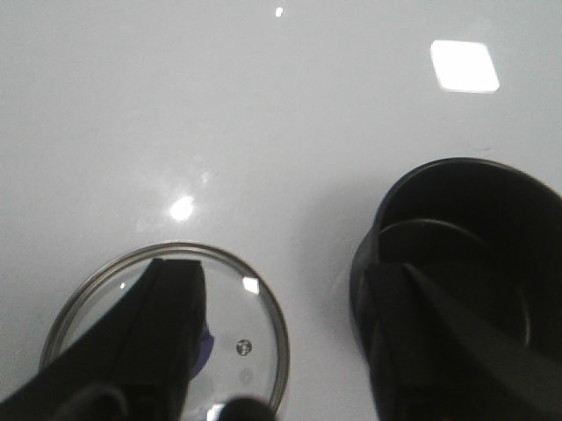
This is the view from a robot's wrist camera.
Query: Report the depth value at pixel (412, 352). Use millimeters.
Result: 84 millimeters
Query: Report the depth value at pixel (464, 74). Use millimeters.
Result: 510 millimeters
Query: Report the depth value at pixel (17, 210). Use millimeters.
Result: 354 millimeters
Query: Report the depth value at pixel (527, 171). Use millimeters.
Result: 449 millimeters
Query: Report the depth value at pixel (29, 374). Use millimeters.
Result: 297 millimeters
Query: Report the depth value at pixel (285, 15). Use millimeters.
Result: 518 millimeters
